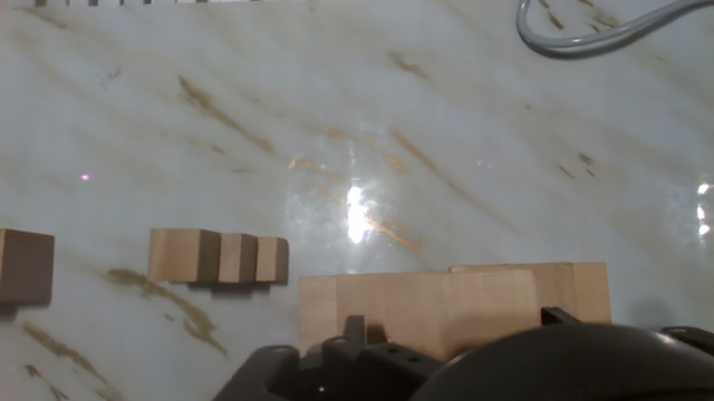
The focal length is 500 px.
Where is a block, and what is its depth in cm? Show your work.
Position in the image: (26, 246)
Opposite edges: (27, 232), (27, 303)
Size in pixels = 303 - 232 = 71 px
Physical size ≈ 5.0 cm
Distance from the camera = focal length × physical size / size in pixels = 500 × 5.0 / 71 = 35.2 cm
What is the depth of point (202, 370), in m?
0.363
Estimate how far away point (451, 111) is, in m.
0.379
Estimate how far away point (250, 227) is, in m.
0.376
